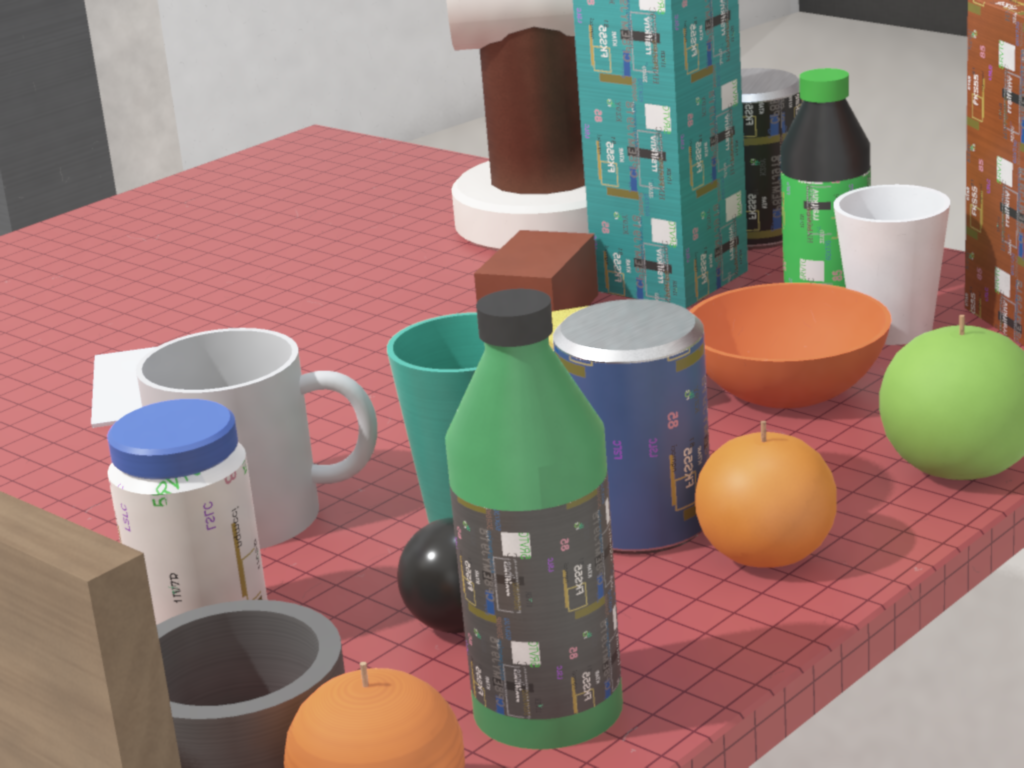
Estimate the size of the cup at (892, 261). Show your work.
Physical size ≈ 10.0 cm
Edges: (892, 185), (892, 344)
Size in the image = 344 - 185 = 159 px
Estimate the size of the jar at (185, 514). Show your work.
Physical size ≈ 9.6 cm
Edges: (165, 401), (202, 606)
Size in the image = √((202 - 165)² + (606 - 401)²) = 208 px
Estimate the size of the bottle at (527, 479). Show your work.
Physical size ≈ 19.6 cm
Edges: (514, 289), (547, 748)
Size in the image = √((547 - 514)² + (748 - 289)²) = 460 px
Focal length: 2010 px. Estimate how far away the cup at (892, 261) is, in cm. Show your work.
Distance from the camera = focal length × physical size / size in the image = 2010 × 10.0 / 159 = 126.4 cm
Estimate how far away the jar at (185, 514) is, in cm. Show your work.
Distance from the camera = focal length × physical size / size in the image = 2010 × 9.6 / 208 = 92.8 cm
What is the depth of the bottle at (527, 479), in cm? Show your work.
Distance from the camera = focal length × physical size / size in the image = 2010 × 19.6 / 460 = 85.6 cm
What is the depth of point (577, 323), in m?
0.987
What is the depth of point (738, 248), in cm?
132.5
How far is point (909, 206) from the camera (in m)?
1.225
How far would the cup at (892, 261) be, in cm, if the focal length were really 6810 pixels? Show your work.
Distance from the camera = focal length × physical size / size in the image = 6810 × 10.0 / 159 = 428.3 cm
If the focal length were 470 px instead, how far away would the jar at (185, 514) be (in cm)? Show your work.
Distance from the camera = focal length × physical size / size in the image = 470 × 9.6 / 208 = 21.7 cm
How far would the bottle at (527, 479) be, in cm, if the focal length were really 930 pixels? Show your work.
Distance from the camera = focal length × physical size / size in the image = 930 × 19.6 / 460 = 39.6 cm
